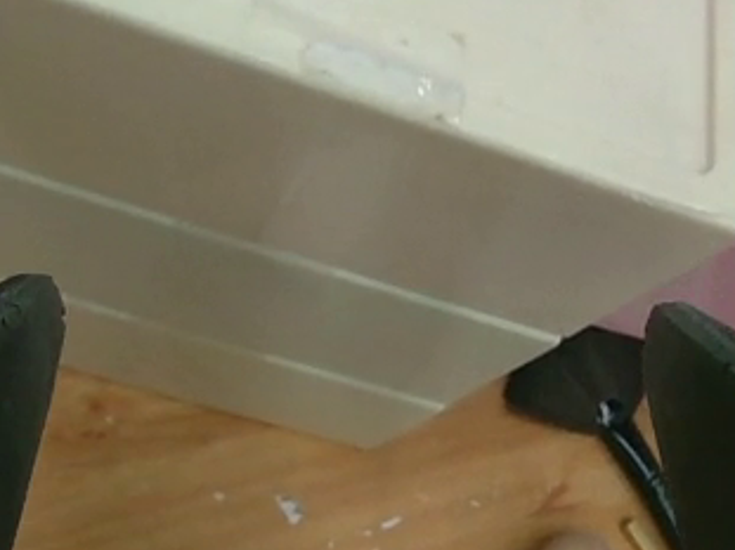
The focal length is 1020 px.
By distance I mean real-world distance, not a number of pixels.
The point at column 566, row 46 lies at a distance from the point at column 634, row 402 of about two hundred eighty-two millimetres.
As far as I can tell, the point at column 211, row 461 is four hundred one millimetres from the camera.
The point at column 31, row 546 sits three hundred seventy millimetres from the camera.
